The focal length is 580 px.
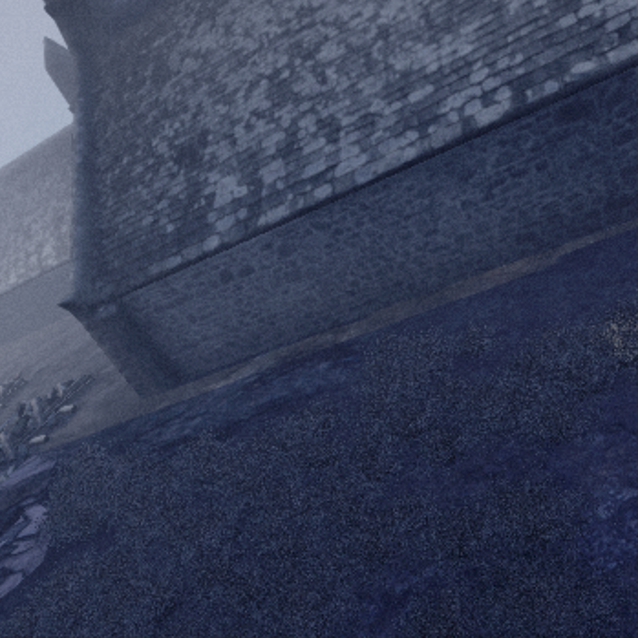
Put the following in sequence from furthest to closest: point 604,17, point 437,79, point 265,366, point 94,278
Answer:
1. point 94,278
2. point 265,366
3. point 437,79
4. point 604,17

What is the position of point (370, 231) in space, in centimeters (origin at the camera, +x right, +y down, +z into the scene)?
(119, -186, 1311)

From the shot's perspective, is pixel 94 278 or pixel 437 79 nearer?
pixel 437 79

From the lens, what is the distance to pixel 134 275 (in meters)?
15.3

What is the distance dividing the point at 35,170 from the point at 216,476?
117ft

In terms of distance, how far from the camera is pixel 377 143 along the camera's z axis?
41.1 ft

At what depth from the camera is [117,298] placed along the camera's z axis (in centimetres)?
1581

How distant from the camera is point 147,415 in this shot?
15491 millimetres

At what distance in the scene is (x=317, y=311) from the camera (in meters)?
14.4

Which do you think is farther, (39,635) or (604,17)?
(604,17)

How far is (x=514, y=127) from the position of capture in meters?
11.3

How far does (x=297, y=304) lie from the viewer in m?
14.5

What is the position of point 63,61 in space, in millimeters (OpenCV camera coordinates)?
(-14239, -14309, 36915)

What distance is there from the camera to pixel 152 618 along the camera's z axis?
26.1 feet

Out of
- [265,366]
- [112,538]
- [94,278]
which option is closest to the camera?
[112,538]

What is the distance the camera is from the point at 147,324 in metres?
16.0

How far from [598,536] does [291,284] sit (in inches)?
387

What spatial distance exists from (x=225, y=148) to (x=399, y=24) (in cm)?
483

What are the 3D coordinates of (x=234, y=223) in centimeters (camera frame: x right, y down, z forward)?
(-184, -208, 1402)

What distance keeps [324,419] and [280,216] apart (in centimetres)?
530

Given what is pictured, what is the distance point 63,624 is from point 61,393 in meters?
13.3

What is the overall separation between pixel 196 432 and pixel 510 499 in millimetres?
8433

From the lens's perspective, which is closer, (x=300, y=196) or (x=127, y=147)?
(x=300, y=196)
